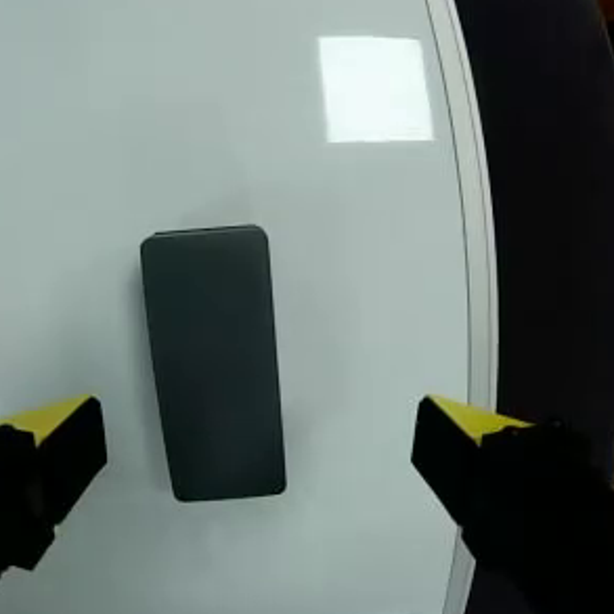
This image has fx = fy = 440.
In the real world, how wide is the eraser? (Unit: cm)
about 4.6 centimetres

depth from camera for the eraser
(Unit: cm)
about 15.9 centimetres

